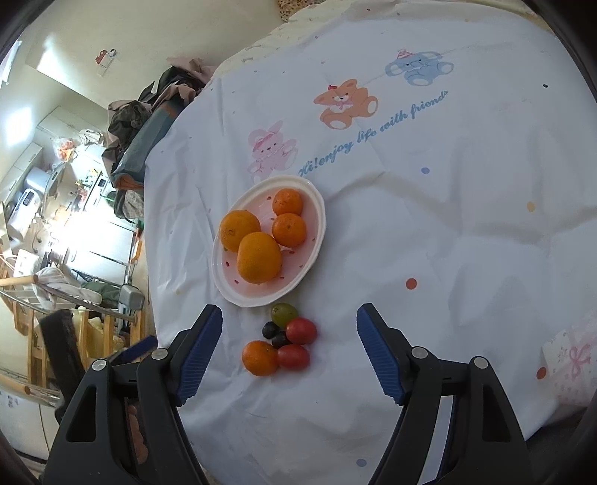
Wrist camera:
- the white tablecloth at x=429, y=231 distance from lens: 8 inches
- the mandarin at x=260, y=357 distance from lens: 9 inches
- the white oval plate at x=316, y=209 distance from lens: 11 inches
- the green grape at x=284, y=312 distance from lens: 10 inches
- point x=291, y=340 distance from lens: 9 inches
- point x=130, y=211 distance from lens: 32 inches
